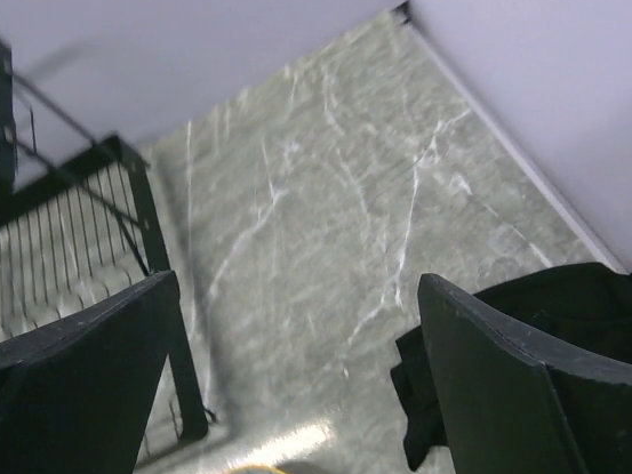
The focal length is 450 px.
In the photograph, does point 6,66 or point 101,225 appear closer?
point 6,66

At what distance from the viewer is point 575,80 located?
37.2 cm

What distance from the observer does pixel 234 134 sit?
618 mm

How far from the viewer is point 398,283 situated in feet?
1.534

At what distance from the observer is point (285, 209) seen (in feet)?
1.788

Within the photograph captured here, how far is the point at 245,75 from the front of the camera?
630 millimetres

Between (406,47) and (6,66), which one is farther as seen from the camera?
(406,47)

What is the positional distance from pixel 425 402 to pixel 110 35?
522 mm

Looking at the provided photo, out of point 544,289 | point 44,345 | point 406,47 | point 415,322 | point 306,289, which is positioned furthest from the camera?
point 406,47

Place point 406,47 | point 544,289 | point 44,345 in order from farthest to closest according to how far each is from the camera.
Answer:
point 406,47 > point 544,289 > point 44,345

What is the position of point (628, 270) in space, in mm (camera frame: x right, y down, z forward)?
(286, 30, 411)

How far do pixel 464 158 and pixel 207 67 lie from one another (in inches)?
13.99

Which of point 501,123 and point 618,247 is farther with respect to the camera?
point 501,123

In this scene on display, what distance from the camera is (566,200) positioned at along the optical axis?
1.477 ft

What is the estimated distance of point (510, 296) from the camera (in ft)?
1.370

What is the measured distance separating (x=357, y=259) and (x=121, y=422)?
0.395 metres

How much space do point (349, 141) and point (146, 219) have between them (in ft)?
0.872

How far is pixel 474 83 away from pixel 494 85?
0.110ft

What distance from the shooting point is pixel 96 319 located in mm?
100

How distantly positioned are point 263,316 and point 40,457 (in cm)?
42.6

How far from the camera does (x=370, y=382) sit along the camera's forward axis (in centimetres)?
43.8

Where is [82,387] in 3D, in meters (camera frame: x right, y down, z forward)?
(-0.047, 0.030, 0.089)

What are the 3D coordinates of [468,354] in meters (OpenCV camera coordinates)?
(0.036, 0.028, 0.107)
